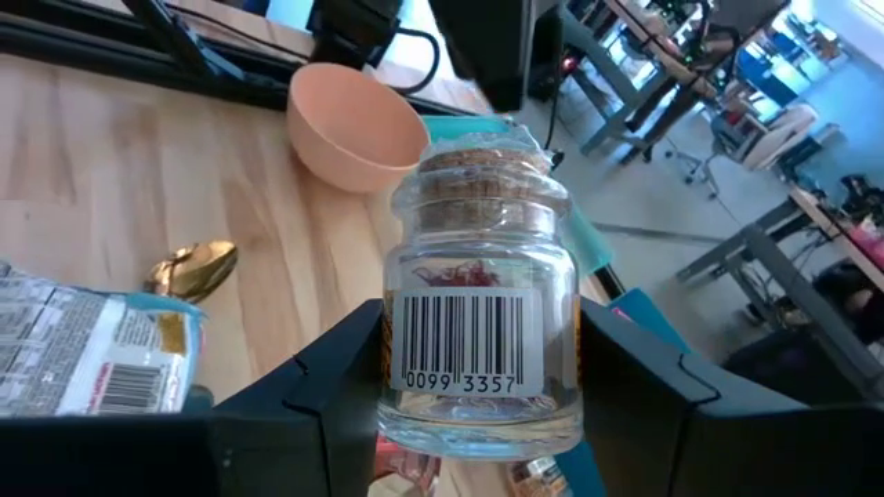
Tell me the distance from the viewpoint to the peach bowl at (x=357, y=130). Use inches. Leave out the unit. 20.0
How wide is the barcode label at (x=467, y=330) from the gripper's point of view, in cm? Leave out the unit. 1.8
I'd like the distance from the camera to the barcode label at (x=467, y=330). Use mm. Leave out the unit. 76
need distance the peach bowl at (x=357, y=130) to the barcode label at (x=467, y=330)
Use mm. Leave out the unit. 465
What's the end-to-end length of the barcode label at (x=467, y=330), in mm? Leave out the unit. 27
